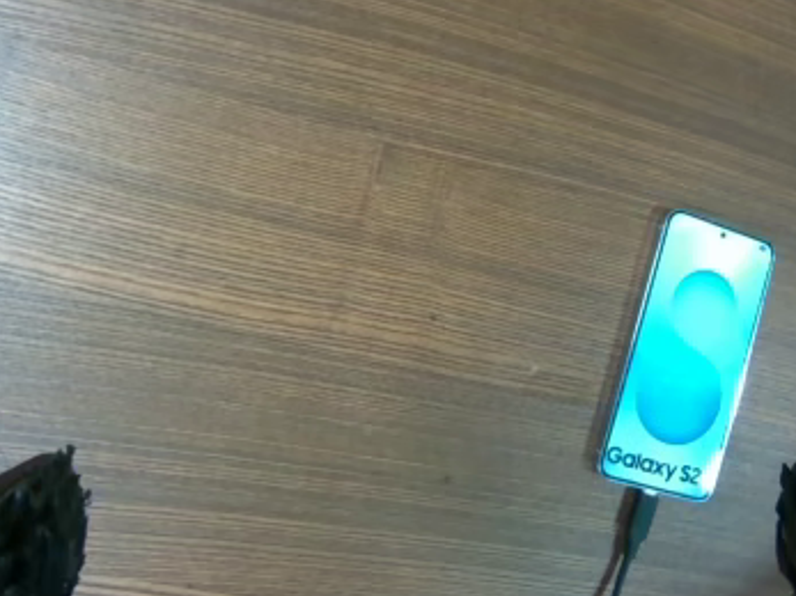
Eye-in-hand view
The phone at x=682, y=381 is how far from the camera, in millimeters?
Maybe 395 millimeters.

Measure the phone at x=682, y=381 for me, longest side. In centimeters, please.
My estimate is 14.6 centimeters.

